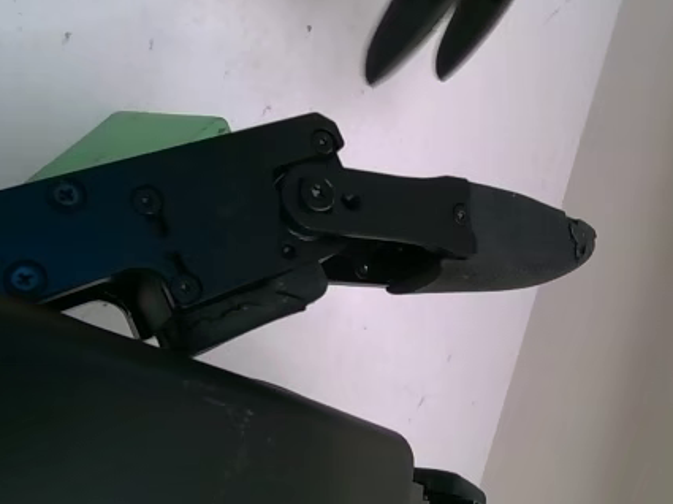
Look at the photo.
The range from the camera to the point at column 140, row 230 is 0.081 m.
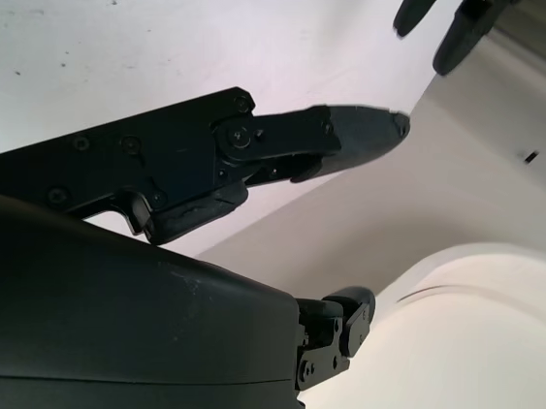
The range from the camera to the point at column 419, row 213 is 1.139 m.
